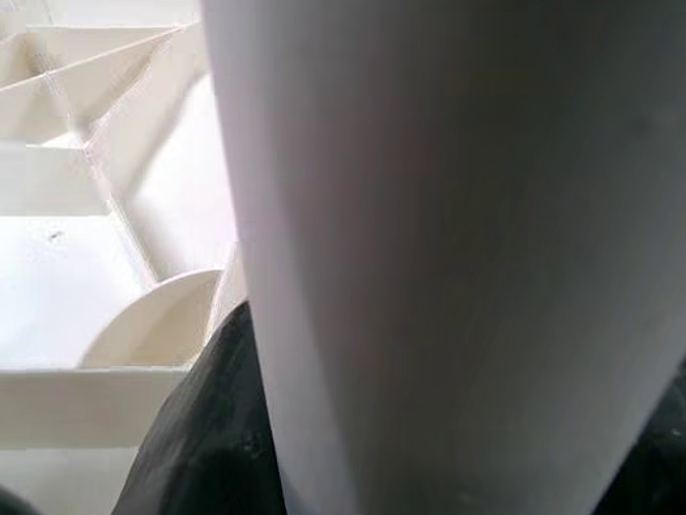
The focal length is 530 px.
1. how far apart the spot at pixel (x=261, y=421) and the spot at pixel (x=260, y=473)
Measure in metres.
A straight line from the spot at pixel (x=261, y=421) to the spot at pixel (x=260, y=473) would be 0.006 metres long.
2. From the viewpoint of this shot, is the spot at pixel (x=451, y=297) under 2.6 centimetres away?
no
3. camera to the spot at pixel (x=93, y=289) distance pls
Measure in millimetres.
The estimated depth of the spot at pixel (x=93, y=289) from the camera is 221 millimetres.
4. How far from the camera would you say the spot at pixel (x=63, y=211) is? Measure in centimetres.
The spot at pixel (x=63, y=211) lies at roughly 26.5 centimetres from the camera.
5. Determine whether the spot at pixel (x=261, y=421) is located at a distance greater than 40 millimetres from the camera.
yes
